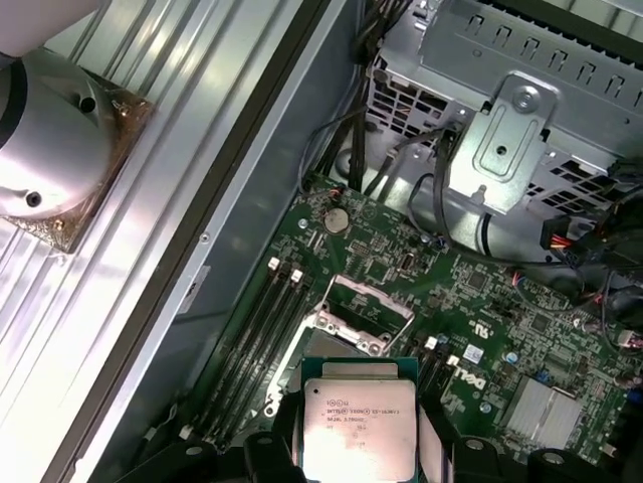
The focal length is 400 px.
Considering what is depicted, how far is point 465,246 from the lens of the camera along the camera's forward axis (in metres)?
0.32

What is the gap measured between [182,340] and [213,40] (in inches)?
11.27

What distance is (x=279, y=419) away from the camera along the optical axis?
5.11 inches

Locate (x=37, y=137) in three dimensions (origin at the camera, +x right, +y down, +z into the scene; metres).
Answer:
(-0.208, -0.083, 0.291)

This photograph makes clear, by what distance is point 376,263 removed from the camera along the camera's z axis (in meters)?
0.33

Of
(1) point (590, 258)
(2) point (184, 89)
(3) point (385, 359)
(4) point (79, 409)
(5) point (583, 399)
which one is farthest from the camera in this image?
(2) point (184, 89)

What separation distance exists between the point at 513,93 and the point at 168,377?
291mm

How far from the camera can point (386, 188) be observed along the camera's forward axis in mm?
346

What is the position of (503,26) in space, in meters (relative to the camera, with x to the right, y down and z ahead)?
(0.118, -0.143, 0.253)

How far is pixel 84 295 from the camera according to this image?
0.36m

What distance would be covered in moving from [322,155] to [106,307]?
0.779 ft

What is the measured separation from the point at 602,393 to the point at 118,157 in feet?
1.48

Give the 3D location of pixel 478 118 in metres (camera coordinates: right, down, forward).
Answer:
(0.100, -0.082, 0.249)

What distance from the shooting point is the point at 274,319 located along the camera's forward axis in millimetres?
322

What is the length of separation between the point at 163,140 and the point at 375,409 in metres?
0.32

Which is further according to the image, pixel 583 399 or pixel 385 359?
pixel 583 399

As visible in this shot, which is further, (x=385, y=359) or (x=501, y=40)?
(x=501, y=40)

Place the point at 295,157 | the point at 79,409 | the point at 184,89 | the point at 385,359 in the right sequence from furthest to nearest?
the point at 184,89, the point at 295,157, the point at 79,409, the point at 385,359

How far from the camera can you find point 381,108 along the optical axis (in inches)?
12.40

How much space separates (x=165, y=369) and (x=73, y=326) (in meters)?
0.17

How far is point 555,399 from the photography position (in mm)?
298

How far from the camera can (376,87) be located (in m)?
0.29

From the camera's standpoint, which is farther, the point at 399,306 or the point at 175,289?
the point at 399,306
